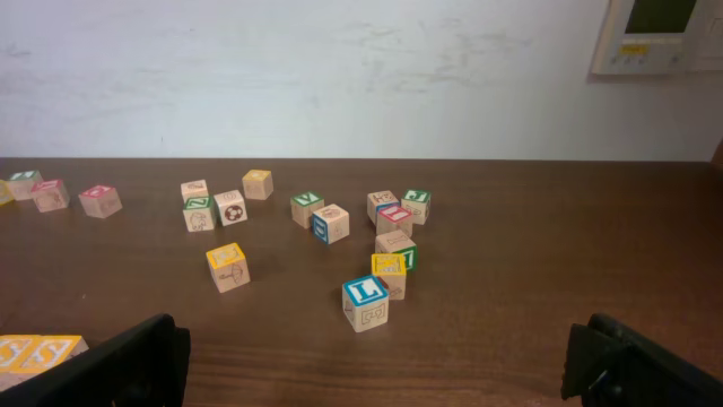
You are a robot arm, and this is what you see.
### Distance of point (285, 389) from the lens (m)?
about 0.258 metres

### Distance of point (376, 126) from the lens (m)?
about 0.596 metres

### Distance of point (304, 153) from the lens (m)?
about 0.624 metres

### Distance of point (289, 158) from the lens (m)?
about 0.624 metres

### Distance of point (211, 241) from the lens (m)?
about 0.417 metres

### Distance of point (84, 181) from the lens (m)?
about 0.557 metres

